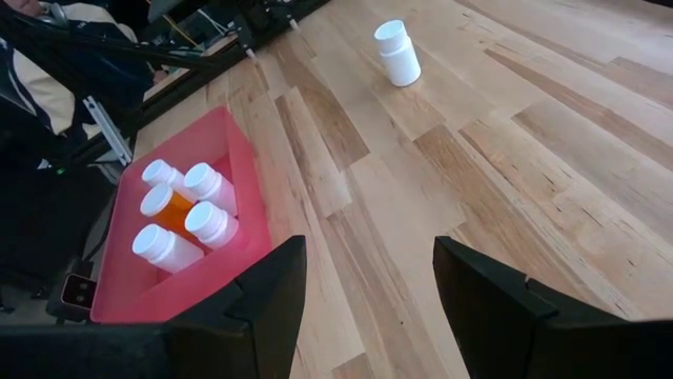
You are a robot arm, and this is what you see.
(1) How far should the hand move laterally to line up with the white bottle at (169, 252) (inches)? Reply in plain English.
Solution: Lining my fingers up with the white bottle at (169, 252) takes a sideways move of 7.8 in left.
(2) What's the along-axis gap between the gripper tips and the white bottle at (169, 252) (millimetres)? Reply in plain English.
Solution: Projected onto the approach axis, the distance from the fingertips to the white bottle at (169, 252) comes to 229 mm.
